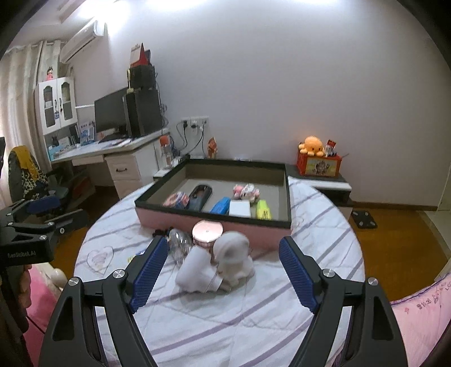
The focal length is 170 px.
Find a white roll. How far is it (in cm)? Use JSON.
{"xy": [197, 272], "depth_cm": 19.1}
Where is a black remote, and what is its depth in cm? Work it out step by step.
Pixel: (199, 194)
Endpoints: (190, 192), (206, 202)
Apparent size = √((206 − 190)² + (202 − 192)²) = 19 px
Real size ≈ 4.3 cm
Depth = focal length × real size ÷ apparent size = 170 × 4.3 ÷ 19 = 38.5 cm
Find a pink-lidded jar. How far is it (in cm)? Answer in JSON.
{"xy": [207, 233], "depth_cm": 23.7}
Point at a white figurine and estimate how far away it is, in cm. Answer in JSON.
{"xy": [234, 254], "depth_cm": 19.6}
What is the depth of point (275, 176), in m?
0.430
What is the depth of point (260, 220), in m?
0.240
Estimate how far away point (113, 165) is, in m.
1.067
